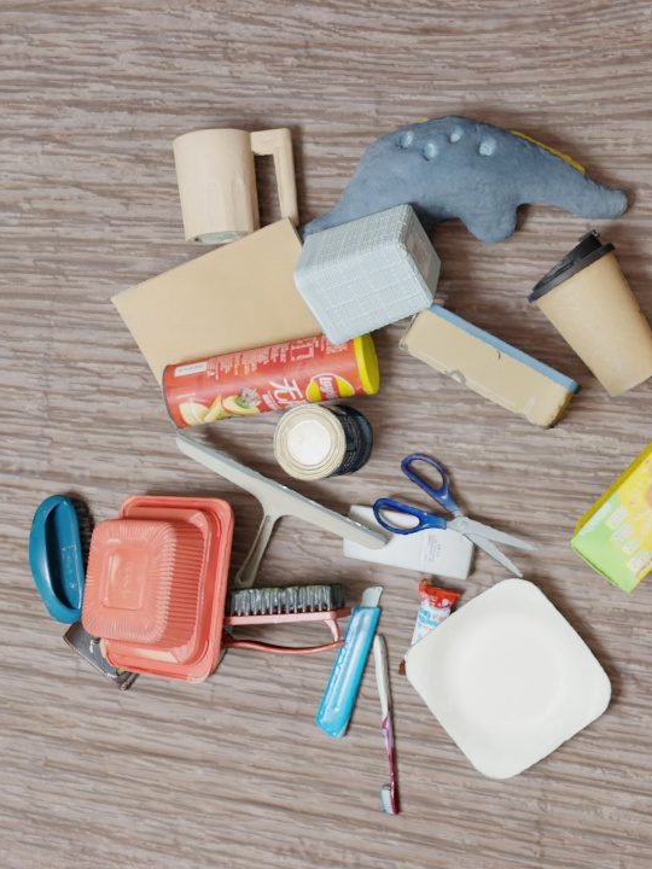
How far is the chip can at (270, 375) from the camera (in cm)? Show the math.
Edge pixels: (164, 397), (377, 359)
Real size across the view ~ 22.2 cm
Size in pixels = sqrt((377 - 164)**2 + (397 - 359)**2) = 216 px
Focal length ~ 1110 px
Depth = focal length * real size / size in pixels = 1110 * 22.2 / 216 = 114.1 cm
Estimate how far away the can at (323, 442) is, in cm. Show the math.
Edge pixels: (273, 441), (373, 441)
Real size across the view ~ 10.0 cm
Size in pixels = 373 - 273 = 100 px
Depth = focal length * real size / size in pixels = 1110 * 10.0 / 100 = 111.0 cm
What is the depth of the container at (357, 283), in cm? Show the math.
Edge pixels: (302, 298), (433, 245)
Real size across the view ~ 13.5 cm
Size in pixels = sqrt((433 - 302)**2 + (298 - 245)**2) = 141 px
Depth = focal length * real size / size in pixels = 1110 * 13.5 / 141 = 106.3 cm
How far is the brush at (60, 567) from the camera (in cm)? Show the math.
Edge pixels: (68, 495), (53, 618)
Real size across the view ~ 13.5 cm
Size in pixels = sqrt((68 - 53)**2 + (618 - 495)**2) = 124 px
Depth = focal length * real size / size in pixels = 1110 * 13.5 / 124 = 120.8 cm
